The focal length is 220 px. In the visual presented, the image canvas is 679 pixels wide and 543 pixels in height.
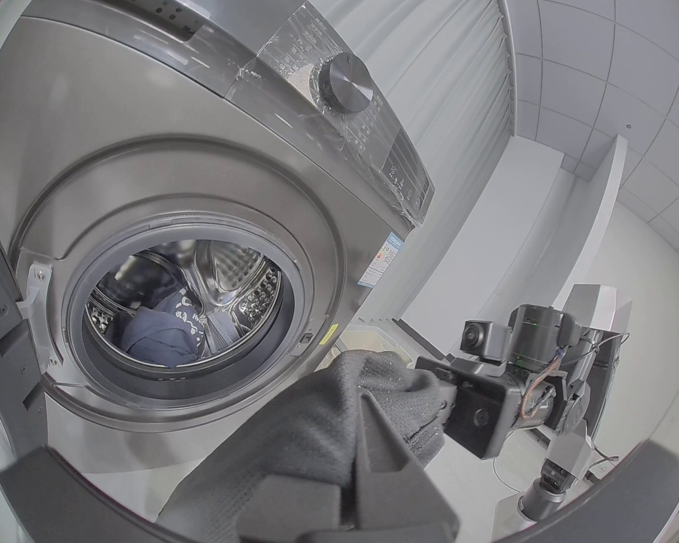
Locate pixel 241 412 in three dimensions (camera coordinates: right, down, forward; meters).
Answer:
(-0.209, 0.299, 0.390)

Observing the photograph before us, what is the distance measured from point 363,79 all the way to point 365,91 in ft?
0.040

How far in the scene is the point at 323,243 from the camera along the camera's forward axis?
0.966 ft

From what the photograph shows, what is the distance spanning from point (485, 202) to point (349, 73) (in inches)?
104.94

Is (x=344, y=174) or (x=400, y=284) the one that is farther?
(x=400, y=284)

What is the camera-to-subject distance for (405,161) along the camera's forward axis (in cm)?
29.1

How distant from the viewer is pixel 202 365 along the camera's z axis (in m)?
0.350

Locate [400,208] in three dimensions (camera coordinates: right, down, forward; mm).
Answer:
(99, -102, 341)

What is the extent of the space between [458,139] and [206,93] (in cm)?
176.2

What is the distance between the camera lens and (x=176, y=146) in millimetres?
132

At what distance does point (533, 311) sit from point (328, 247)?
10.01 inches

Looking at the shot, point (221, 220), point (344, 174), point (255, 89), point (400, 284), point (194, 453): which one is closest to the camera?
point (255, 89)

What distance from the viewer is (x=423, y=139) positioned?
1108mm

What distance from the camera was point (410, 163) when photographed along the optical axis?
30.3 cm

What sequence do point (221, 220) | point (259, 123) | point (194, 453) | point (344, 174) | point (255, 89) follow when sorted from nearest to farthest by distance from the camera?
point (255, 89)
point (259, 123)
point (221, 220)
point (344, 174)
point (194, 453)

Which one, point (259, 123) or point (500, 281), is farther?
point (500, 281)

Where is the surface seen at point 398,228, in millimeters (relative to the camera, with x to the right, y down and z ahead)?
(106, -77, 380)

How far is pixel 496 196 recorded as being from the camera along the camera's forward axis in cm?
208.3

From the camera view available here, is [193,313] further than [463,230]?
No

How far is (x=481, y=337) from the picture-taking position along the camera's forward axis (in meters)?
0.150

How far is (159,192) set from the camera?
14.3cm

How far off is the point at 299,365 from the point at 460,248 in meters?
2.375

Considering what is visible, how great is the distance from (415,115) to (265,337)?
1237 mm
